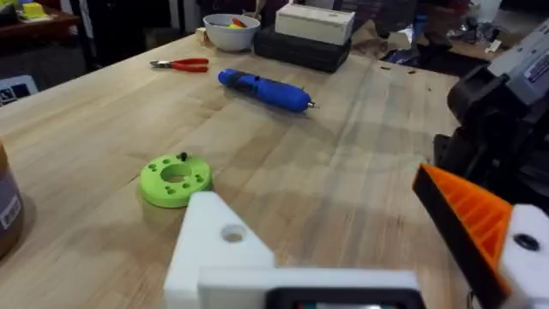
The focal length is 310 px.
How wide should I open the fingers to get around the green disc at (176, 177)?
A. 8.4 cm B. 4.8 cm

A. 8.4 cm

